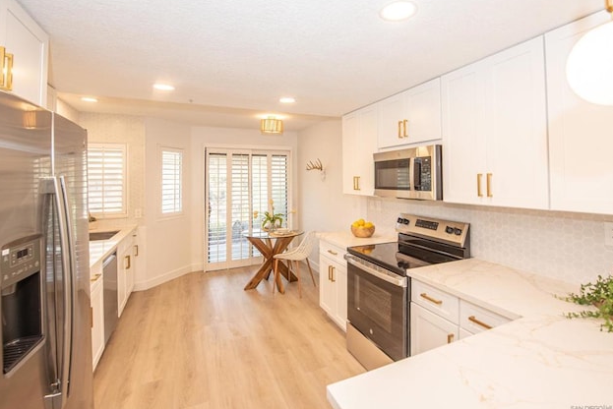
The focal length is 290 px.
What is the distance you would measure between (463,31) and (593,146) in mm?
816

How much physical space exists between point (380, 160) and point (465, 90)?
2.87 feet

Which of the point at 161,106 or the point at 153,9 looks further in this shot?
the point at 161,106

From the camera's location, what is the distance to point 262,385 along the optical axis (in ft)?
7.09

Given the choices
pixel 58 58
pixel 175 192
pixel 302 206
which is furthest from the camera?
pixel 302 206

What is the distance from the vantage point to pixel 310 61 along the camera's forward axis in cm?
181

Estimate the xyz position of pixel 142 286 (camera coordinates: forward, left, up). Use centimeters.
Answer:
(402, 231, -115)

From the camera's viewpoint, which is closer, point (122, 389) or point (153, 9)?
point (153, 9)

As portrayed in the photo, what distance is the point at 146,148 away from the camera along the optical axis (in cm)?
400

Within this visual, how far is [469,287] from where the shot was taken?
63.6 inches

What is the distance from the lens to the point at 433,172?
2.07 meters

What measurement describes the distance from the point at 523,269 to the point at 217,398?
2256mm

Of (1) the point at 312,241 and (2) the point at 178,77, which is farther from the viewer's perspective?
(1) the point at 312,241

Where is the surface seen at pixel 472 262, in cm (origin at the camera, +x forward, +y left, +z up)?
(211, -121, -42)

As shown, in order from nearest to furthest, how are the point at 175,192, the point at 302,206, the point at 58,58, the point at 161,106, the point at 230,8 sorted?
the point at 230,8
the point at 58,58
the point at 161,106
the point at 175,192
the point at 302,206

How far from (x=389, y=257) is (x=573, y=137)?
1318mm

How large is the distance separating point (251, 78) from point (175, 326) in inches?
102

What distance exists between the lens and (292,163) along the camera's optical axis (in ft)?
18.0

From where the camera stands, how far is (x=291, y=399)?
2.02m

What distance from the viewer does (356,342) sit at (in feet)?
8.05

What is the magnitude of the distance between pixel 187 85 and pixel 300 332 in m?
2.49

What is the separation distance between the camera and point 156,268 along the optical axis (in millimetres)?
4235

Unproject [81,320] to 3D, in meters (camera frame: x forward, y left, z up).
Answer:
(1.32, 1.04, -0.53)
